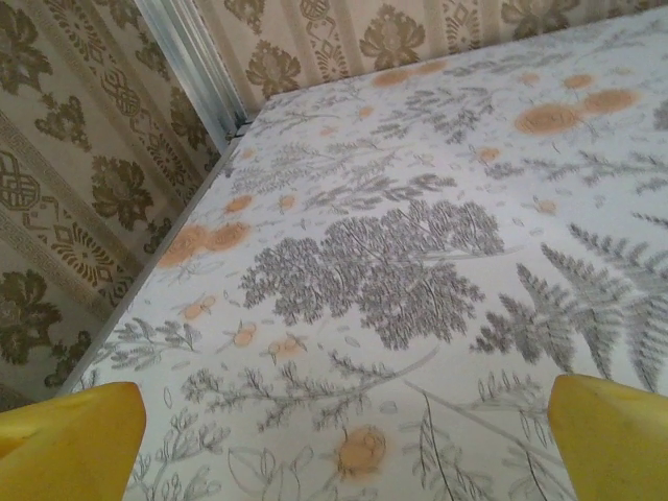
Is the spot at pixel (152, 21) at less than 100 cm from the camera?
yep
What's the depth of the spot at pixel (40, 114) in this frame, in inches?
12.3 in
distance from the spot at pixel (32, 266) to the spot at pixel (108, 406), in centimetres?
28.1 cm
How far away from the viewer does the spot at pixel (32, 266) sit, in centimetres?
29.8 cm
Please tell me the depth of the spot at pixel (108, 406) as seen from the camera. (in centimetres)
8.2 cm
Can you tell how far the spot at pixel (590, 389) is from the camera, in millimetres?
80 mm
